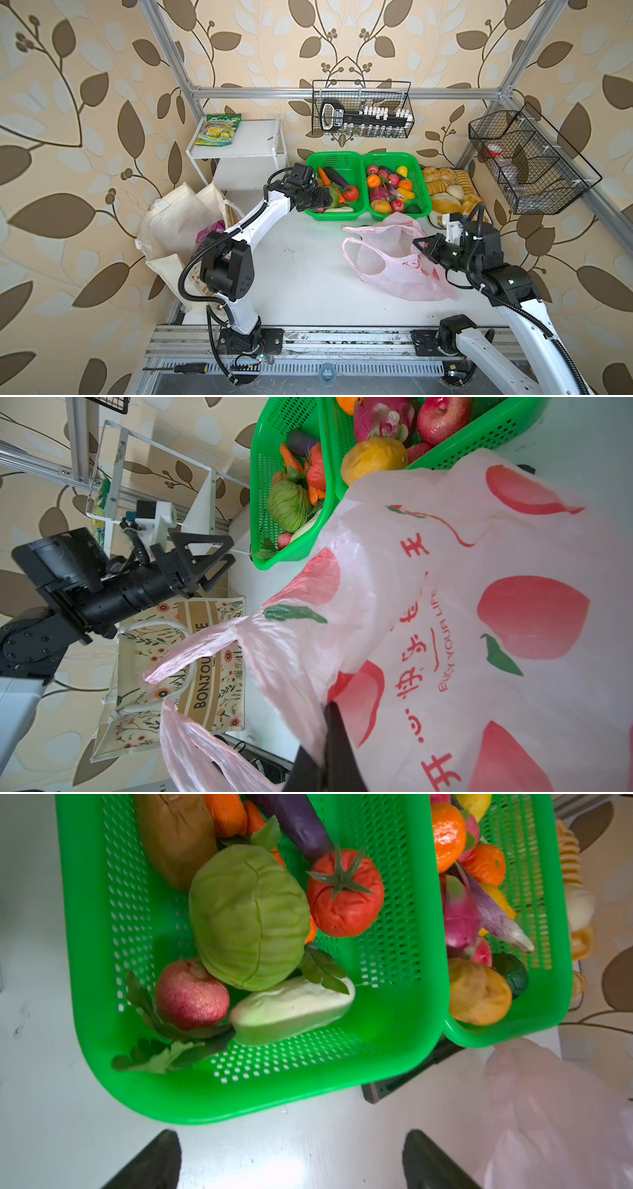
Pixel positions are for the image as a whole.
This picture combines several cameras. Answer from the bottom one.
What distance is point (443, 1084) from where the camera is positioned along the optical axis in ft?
1.267

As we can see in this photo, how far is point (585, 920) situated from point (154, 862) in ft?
2.085

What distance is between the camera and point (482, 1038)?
0.910 feet

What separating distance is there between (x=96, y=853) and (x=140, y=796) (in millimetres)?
76

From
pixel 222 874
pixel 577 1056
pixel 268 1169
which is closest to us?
pixel 222 874

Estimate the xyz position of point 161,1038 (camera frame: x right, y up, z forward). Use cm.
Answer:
(-10.3, -2.9, 16.5)

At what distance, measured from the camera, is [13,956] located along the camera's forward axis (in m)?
0.175

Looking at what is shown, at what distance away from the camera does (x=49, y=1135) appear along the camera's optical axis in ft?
0.581

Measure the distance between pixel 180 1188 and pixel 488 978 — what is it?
0.330 meters

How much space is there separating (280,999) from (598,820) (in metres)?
0.724

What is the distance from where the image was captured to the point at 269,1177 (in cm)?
25.5

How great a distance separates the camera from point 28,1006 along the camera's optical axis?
6.96 inches

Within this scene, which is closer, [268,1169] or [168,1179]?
[168,1179]

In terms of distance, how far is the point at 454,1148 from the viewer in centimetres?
38.7

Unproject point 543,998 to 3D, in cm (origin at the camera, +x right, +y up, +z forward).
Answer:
(29.7, -1.0, 37.4)

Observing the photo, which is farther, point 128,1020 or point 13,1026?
point 13,1026

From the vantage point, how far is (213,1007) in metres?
0.192
